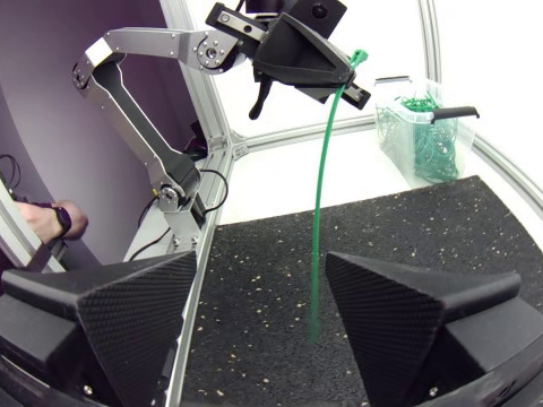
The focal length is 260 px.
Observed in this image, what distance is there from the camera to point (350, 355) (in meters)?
0.261

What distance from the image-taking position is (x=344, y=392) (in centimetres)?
22.4

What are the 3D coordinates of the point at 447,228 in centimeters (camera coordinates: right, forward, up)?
(29.9, 36.2, -4.7)

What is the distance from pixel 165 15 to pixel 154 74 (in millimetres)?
2138

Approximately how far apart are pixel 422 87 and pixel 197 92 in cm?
63.6

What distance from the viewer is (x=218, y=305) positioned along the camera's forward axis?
1.196 feet

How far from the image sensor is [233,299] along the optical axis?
37.1 centimetres

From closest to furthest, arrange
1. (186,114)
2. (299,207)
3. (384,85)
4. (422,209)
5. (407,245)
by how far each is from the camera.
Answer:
1. (407,245)
2. (422,209)
3. (299,207)
4. (384,85)
5. (186,114)

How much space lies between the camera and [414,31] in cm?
57.4

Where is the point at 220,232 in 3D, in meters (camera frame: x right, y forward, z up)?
(-0.102, 0.504, -0.058)

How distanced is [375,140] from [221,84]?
487 millimetres

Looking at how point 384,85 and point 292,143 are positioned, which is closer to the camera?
point 384,85

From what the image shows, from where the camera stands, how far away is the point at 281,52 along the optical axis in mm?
165

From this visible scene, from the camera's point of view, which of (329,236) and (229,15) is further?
(329,236)

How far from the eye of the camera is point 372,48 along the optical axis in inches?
24.66

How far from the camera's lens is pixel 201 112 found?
71.8cm

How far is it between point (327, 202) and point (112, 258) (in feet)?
4.961
